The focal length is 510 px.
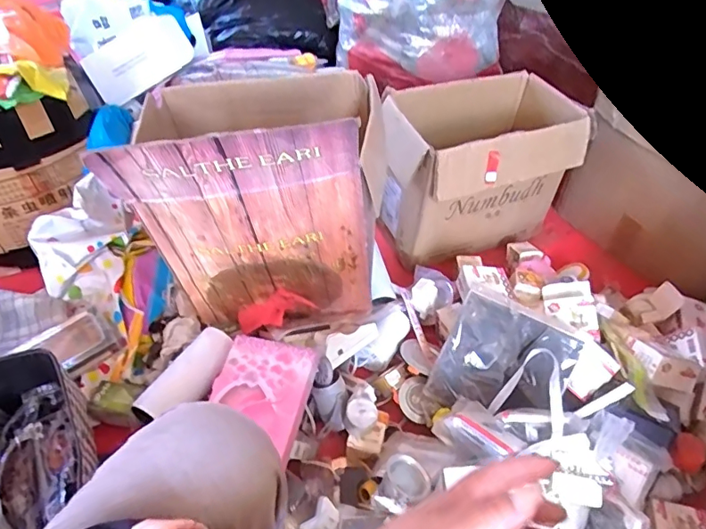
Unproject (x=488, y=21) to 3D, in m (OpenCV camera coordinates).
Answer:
(0.334, -0.601, 1.267)

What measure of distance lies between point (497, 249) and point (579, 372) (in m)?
0.422

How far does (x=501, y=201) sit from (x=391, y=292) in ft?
0.984

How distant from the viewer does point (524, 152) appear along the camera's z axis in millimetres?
973

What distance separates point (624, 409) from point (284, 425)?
51.0 cm

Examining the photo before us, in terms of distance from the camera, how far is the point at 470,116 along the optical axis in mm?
1154

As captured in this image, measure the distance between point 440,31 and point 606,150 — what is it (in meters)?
0.467

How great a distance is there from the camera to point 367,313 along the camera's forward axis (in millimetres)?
938

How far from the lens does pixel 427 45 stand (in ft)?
4.023

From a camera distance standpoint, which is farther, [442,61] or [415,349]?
[442,61]

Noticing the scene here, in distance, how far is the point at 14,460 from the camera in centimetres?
69.4

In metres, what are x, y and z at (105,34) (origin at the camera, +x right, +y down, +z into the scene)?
(-0.680, -0.634, 1.409)

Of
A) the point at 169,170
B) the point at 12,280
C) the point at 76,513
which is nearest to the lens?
the point at 76,513

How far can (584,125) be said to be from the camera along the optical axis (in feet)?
3.290

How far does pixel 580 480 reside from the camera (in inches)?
27.47

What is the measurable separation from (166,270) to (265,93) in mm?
416

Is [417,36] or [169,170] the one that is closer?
[169,170]

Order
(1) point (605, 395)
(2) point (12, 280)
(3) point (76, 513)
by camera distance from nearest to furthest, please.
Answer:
(3) point (76, 513) < (1) point (605, 395) < (2) point (12, 280)

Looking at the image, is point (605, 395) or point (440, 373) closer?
point (605, 395)

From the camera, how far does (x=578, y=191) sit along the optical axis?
118.7 centimetres

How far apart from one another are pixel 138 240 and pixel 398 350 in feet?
1.959

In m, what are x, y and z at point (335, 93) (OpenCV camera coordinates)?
(-0.027, -0.268, 0.799)

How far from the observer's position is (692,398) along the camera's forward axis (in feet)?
2.812
